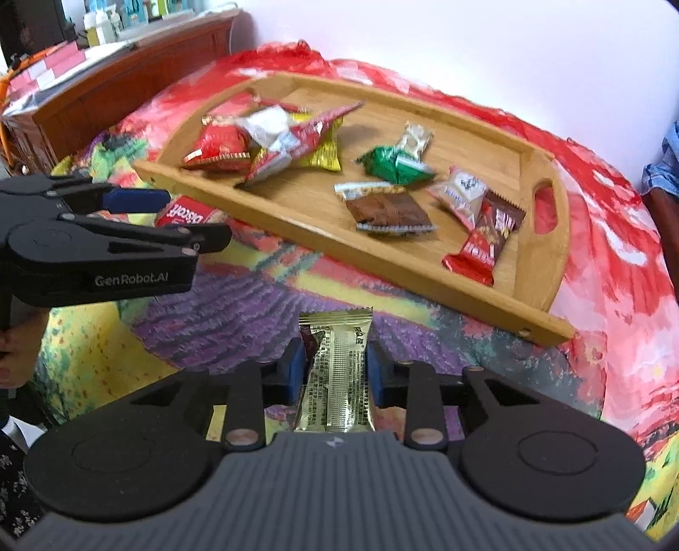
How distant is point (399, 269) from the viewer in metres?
0.186

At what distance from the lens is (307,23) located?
0.537 metres

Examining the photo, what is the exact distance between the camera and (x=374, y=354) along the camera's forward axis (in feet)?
0.387

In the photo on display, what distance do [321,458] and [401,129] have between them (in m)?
0.333

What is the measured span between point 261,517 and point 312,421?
90 millimetres

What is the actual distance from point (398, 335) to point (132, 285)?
14.6cm

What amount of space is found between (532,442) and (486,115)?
0.469 metres

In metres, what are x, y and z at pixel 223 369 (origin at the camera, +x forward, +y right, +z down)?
(0.174, -0.067, 0.059)

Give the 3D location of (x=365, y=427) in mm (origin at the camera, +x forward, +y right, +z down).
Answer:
(120, 12, 66)

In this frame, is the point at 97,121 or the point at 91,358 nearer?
the point at 91,358

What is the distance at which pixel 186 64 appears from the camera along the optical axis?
0.492 m

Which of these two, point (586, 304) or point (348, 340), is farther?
point (586, 304)

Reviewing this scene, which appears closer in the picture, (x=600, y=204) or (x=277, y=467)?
(x=277, y=467)

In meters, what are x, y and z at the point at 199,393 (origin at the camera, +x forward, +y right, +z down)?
(0.073, -0.036, 0.033)

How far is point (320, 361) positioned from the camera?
0.460 feet

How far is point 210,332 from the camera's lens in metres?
0.186

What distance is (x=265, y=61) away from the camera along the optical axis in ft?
1.789

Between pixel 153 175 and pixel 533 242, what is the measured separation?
325 millimetres

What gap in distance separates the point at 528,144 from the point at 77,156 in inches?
25.28

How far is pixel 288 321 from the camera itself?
0.192 m

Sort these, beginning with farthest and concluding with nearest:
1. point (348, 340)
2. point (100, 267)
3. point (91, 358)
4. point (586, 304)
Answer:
point (586, 304) → point (91, 358) → point (348, 340) → point (100, 267)

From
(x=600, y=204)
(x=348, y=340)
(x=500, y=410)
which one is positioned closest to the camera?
(x=500, y=410)

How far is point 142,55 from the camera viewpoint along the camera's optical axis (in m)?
0.385
